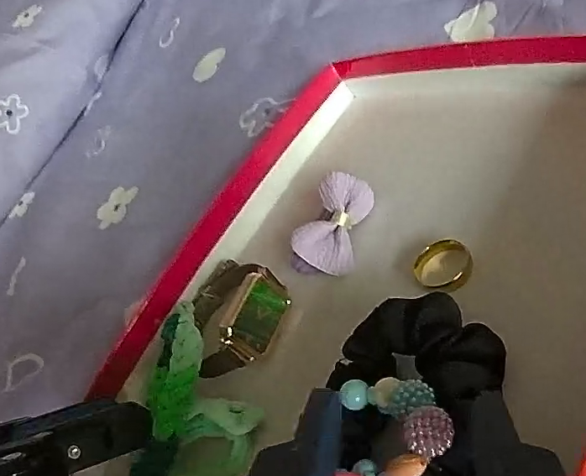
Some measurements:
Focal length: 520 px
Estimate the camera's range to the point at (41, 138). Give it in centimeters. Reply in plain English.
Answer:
Roughly 56.6 centimetres from the viewpoint.
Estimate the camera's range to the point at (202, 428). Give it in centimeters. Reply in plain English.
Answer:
Depth: 18.8 centimetres.
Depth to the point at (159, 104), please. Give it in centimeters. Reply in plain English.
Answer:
Roughly 46.4 centimetres from the viewpoint.
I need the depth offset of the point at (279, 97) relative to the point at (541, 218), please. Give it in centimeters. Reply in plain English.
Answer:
17.2 centimetres behind.
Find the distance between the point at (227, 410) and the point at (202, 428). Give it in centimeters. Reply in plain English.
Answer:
Roughly 1.2 centimetres in a straight line.
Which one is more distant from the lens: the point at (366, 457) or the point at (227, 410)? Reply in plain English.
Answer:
The point at (227, 410) is deeper.
